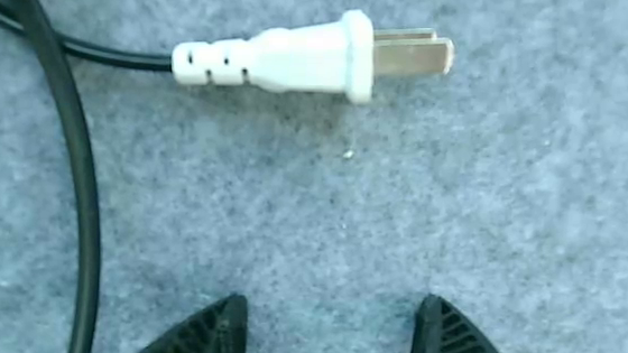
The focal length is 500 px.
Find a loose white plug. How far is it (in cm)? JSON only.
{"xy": [292, 54], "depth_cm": 10.7}
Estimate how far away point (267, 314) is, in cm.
13.1
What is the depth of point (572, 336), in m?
0.136
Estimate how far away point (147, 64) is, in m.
0.115
